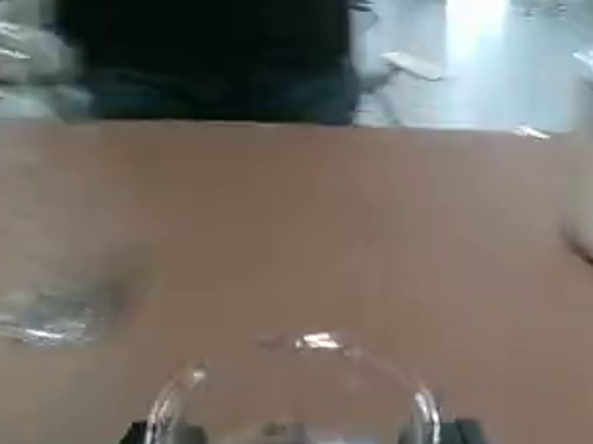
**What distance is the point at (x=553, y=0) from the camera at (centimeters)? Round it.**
498 centimeters

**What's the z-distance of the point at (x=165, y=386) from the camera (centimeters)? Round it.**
39 centimeters

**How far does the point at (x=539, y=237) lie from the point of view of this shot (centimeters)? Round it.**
55 centimeters

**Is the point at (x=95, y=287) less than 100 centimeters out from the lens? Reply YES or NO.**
YES

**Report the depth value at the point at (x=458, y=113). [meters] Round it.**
2.89 meters

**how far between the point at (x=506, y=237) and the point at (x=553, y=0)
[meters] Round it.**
4.95 meters

